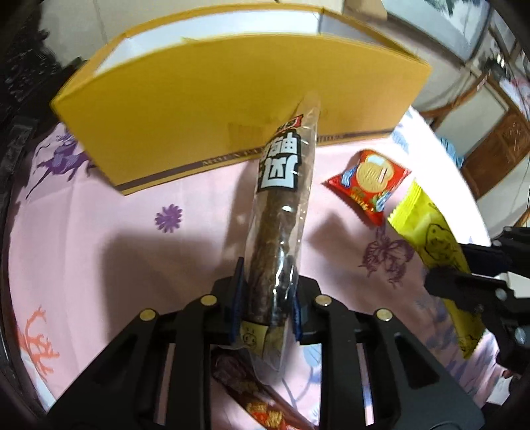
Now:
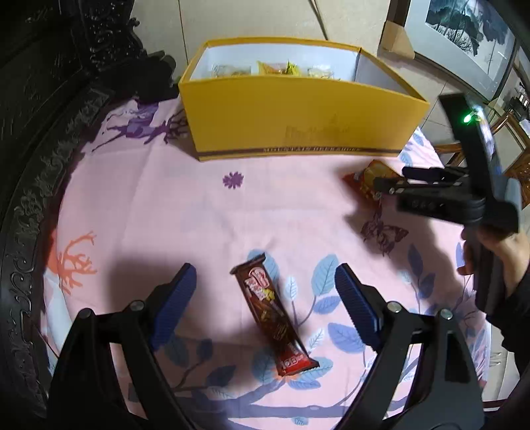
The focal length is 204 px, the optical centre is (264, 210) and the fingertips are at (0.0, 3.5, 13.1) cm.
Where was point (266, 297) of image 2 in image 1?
[246, 389]
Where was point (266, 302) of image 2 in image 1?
[248, 394]
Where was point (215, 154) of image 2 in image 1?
[140, 183]
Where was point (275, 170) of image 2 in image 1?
[223, 191]
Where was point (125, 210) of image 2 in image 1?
[60, 278]
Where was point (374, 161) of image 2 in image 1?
[366, 152]
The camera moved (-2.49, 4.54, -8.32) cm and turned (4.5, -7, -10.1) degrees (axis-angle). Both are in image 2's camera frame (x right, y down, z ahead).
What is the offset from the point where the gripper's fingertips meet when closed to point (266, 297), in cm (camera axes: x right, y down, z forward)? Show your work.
In image 1: (246, 389)
Lens distortion: too large to triangulate
Depth: about 17.2 cm
Right of the camera: about 0.1 cm
Down from the camera: about 7.8 cm
From the fingertips = (right, down, depth) - fingertips = (0.1, 7.8, 17.2) - (0.0, 3.5, 13.1) = (0.1, 4.3, 4.1) cm
Would closing now pinch that exact spot? no
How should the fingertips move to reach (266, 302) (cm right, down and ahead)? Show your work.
In image 1: (248, 394)
Lens distortion: too large to triangulate
Depth: about 17.0 cm
Right of the camera: about 0.2 cm
Down from the camera: about 8.2 cm
From the fingertips = (right, down, depth) - fingertips = (0.2, 8.2, 17.0) - (0.0, 3.5, 13.1) = (0.2, 4.7, 3.9) cm
Would closing now pinch that exact spot? no
